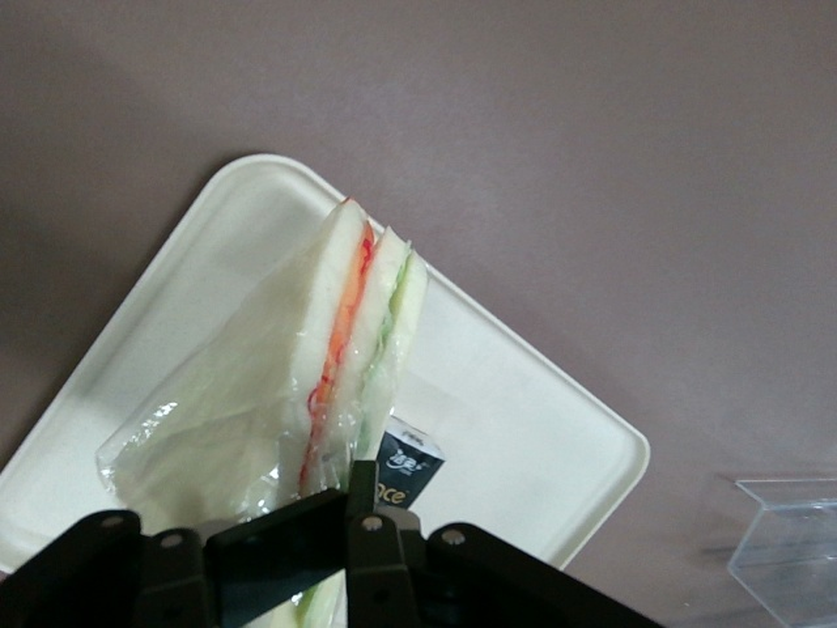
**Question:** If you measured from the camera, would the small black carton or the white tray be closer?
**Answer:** the small black carton

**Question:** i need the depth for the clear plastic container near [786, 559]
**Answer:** approx. 21.0 in

